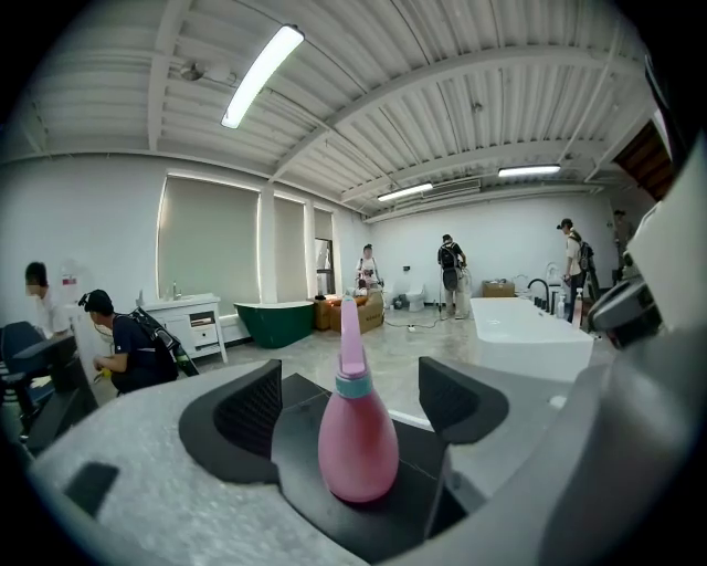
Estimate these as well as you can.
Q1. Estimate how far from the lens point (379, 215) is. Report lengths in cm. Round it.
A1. Depth: 478 centimetres.

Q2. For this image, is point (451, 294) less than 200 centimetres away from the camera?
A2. No.

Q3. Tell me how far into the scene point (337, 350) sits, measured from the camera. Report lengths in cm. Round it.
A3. Close to 207 centimetres.

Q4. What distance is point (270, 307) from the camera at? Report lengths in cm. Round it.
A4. 209 centimetres or so.

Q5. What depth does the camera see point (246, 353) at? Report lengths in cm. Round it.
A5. About 196 centimetres.

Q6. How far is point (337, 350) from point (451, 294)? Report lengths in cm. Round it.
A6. Approximately 266 centimetres.

